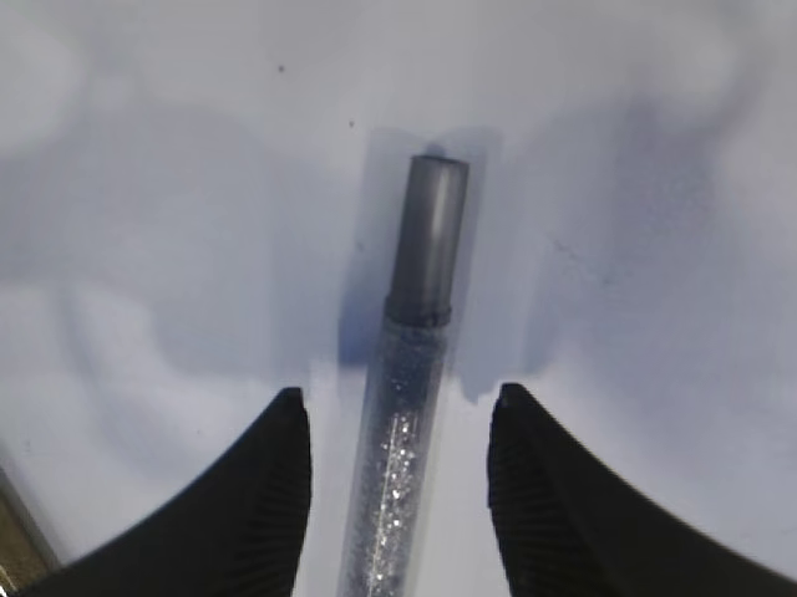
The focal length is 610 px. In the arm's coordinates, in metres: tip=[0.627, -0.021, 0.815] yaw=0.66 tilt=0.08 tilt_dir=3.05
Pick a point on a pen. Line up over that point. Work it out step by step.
Pen: at (406, 412)
Where the gripper would land: (396, 384)
Offset right in the picture: about 0.002 m
Offset up in the picture: about -0.005 m
Picture right, in the arm's axes = (cos(yaw), sin(yaw)) = (cos(0.66), sin(0.66)) = (0.790, 0.613)
Picture up, in the arm's axes = (-sin(yaw), cos(yaw)) = (-0.613, 0.790)
Move = offset right * picture right + offset up * picture up = 0.002 * (0.790, 0.613) + (-0.005) * (-0.613, 0.790) = (0.005, -0.003) m
New position = tip + move = (0.627, -0.021) + (0.005, -0.003) = (0.632, -0.024) m
Length of the move = sqrt(0.005^2 + (-0.003)^2) = 0.006 m
Lined up before the move (within 0.02 m)? 0.006 < 0.02, so yes
